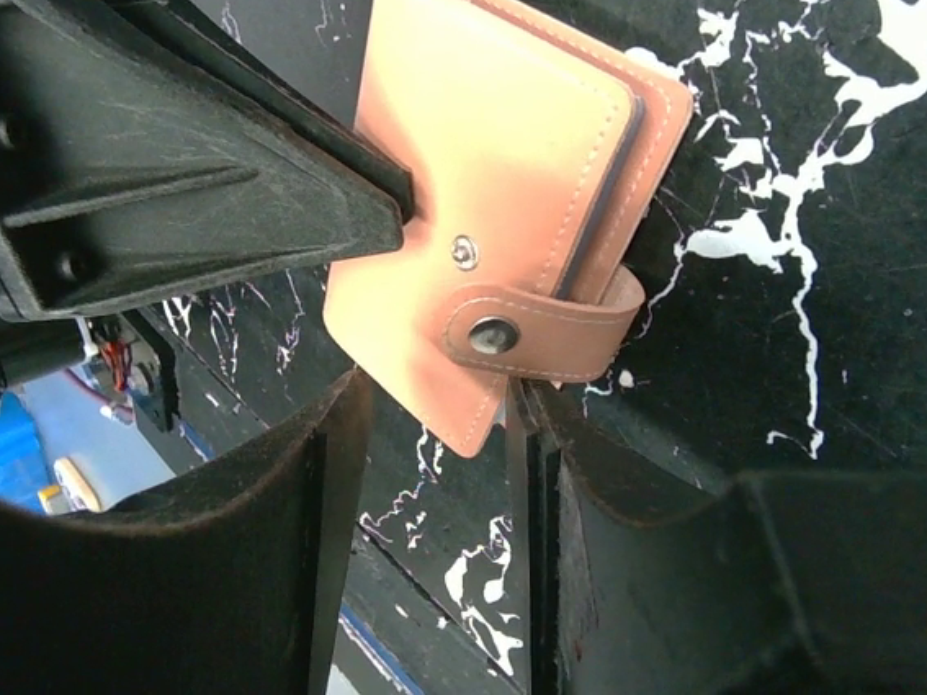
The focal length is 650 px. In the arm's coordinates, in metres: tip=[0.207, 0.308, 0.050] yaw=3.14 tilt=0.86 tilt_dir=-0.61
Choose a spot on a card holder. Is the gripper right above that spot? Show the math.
Card holder: pixel (533, 138)
Spot straight below the gripper: (472, 362)
Gap right in the picture ~ 0.015 m
Gap up in the picture ~ 0.055 m
Picture right, in the arm's axes = (cos(yaw), sin(yaw)) = (cos(3.14), sin(3.14)) = (-1.000, 0.002)
Picture up, in the arm's axes = (-sin(yaw), cos(yaw)) = (-0.002, -1.000)
Move = gap right * picture right + gap up * picture up = 0.015 * (-1.000, 0.002) + 0.055 * (-0.002, -1.000) = (-0.015, -0.055) m
Goal = tip + move = (0.207, 0.308) + (-0.015, -0.055) = (0.192, 0.253) m
Distance to move = sqrt((-0.015)**2 + (-0.055)**2) = 0.057 m
Lined up (within 0.02 m)? 0.057 >= 0.02, so no
